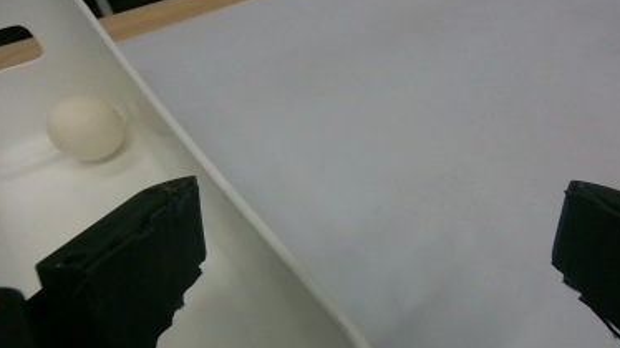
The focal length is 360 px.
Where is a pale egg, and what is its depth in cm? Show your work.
Location: (87, 128)
Edge pixels: (75, 156), (97, 99)
Span in pixels = sqrt((97 - 75)**2 + (156 - 99)**2) = 61 px
Actual span ~ 3.8 cm
Distance = focal length * actual span / span in pixels = 360 * 3.8 / 61 = 22.4 cm
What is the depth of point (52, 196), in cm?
21.9
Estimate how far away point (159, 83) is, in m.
0.294
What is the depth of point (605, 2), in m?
0.418
